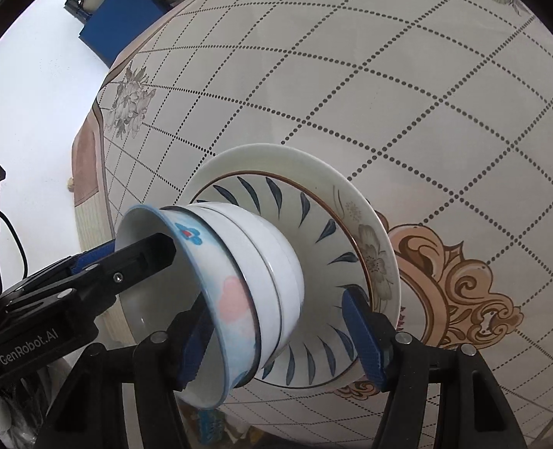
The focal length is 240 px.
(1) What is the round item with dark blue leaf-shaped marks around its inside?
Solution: A plate.
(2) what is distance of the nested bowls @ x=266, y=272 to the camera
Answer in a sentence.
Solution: The scene depth at the nested bowls @ x=266, y=272 is 109 millimetres.
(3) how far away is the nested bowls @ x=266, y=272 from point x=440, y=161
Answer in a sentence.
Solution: The distance from point x=440, y=161 to the nested bowls @ x=266, y=272 is 133 millimetres.
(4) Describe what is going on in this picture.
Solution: A black gripper is over a table with a patterned covering of dotted diamond lines and brown scrollwork. Tilted bowls sit between its fingers, above a stack of plates. A white surface and some dark cable can be seen at the left edge.
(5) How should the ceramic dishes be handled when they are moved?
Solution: Gently, since they could chip or break.
